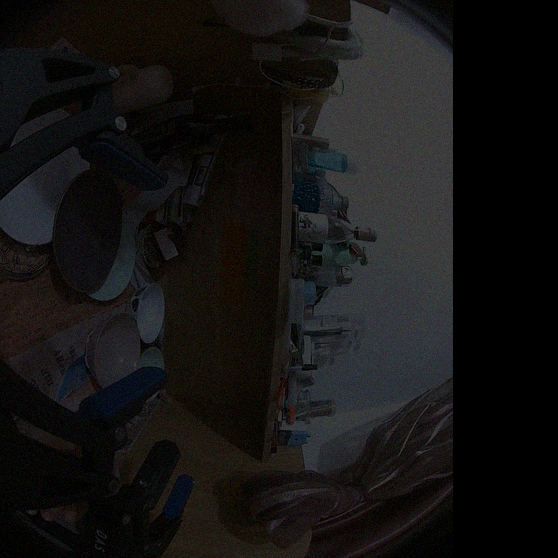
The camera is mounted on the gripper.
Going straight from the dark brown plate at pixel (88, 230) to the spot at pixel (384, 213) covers 27.7 in.
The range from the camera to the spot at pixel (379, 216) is 18.4 in.
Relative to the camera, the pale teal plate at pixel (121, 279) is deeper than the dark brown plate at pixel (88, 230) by 4.4 in.
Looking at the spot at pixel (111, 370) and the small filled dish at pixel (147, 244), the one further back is the small filled dish at pixel (147, 244).
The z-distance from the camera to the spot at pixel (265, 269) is 20.5 in.
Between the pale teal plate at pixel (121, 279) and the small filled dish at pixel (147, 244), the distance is 4.1 in.
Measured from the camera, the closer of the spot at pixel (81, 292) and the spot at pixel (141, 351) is the spot at pixel (81, 292).
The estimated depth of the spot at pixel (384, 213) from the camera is 18.2 in.
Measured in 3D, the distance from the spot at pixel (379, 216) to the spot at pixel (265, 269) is 14.4 in.
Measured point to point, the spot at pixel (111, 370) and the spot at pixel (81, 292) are 6.8 in apart.
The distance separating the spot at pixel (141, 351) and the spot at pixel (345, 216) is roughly 22.5 in.
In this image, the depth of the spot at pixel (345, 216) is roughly 17.0 in.
